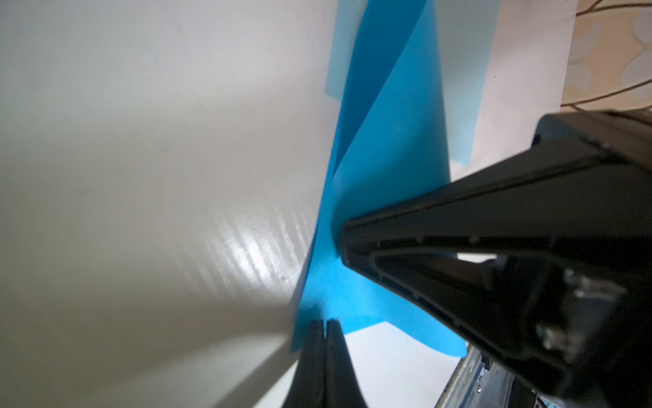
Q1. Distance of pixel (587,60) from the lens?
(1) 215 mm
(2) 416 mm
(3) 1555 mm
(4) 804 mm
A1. (2)

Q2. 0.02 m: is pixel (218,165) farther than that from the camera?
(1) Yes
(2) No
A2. (1)

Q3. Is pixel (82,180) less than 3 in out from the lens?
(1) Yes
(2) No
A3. (1)

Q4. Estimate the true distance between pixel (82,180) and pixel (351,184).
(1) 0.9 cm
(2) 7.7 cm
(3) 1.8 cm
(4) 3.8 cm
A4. (2)

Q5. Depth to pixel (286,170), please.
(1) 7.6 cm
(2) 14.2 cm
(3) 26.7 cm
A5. (1)

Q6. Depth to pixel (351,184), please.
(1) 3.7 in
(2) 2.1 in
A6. (1)

